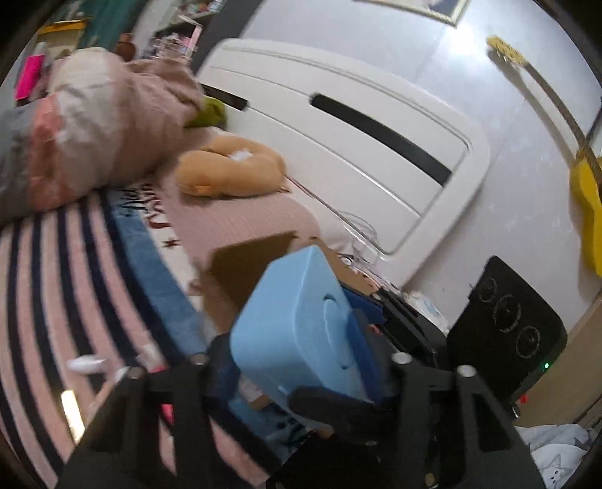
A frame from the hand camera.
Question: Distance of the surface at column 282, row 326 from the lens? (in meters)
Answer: It's roughly 0.078 meters from the lens.

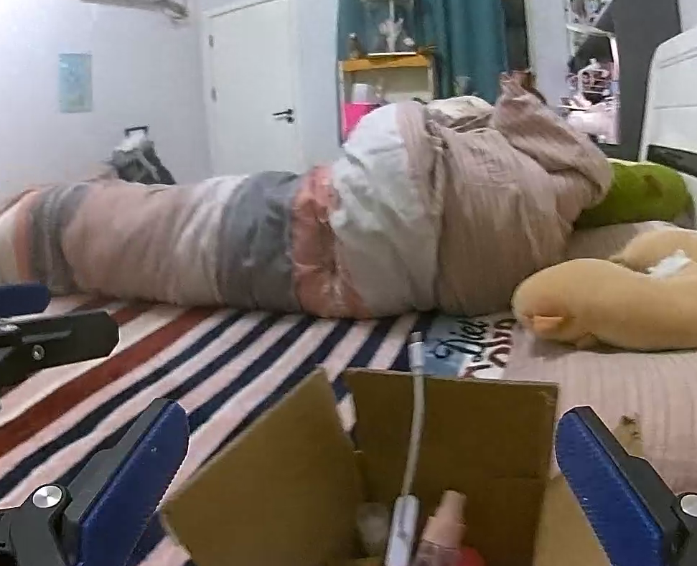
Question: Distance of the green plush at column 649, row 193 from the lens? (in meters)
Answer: It's roughly 0.696 meters from the lens.

